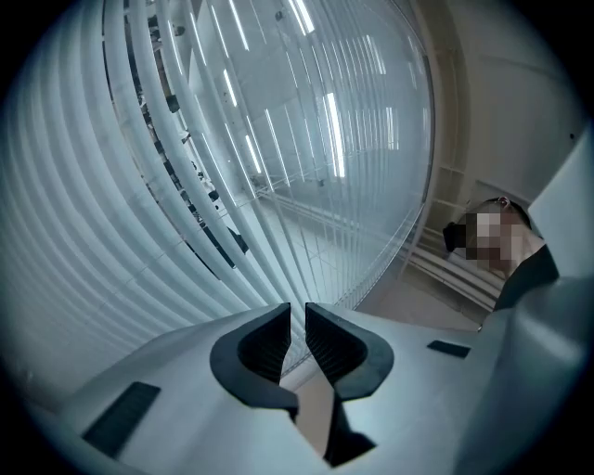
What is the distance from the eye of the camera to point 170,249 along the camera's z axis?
0.362 ft

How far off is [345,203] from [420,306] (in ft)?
6.912

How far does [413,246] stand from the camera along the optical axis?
144.0 cm

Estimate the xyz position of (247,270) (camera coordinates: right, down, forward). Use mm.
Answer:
(-66, 45, 177)

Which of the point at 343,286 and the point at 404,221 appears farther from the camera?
the point at 404,221

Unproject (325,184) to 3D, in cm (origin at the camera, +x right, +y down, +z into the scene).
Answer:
(4.3, -8.0, 20.5)

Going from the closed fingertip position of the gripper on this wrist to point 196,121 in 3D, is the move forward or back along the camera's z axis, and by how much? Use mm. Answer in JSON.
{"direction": "back", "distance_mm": 25}

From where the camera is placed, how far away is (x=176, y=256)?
0.117 metres

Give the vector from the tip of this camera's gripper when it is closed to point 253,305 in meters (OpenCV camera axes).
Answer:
(-0.079, 0.059, 0.098)

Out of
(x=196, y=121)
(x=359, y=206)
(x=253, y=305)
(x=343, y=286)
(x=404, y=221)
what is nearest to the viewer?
(x=196, y=121)

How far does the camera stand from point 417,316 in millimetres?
1293

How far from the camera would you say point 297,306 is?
0.286 metres

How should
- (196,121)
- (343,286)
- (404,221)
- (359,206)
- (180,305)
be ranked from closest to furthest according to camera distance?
(196,121) < (180,305) < (359,206) < (343,286) < (404,221)

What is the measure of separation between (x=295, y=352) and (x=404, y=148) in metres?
0.758

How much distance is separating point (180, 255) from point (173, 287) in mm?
41

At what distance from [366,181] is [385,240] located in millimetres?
343

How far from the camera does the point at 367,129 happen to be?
0.209 meters

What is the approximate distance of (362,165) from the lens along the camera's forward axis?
239 mm

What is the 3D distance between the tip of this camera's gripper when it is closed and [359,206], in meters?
0.245

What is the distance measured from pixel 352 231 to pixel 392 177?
0.219 metres

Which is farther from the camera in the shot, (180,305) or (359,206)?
(359,206)

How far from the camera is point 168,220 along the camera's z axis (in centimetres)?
10.1

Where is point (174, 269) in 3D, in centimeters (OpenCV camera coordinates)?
(-13.0, 3.5, 11.8)

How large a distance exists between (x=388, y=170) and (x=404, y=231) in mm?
532

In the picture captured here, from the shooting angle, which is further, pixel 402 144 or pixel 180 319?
pixel 402 144

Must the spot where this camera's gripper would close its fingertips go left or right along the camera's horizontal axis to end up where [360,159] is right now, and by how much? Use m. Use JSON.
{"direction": "right", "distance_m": 0.109}

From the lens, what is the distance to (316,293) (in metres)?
0.320
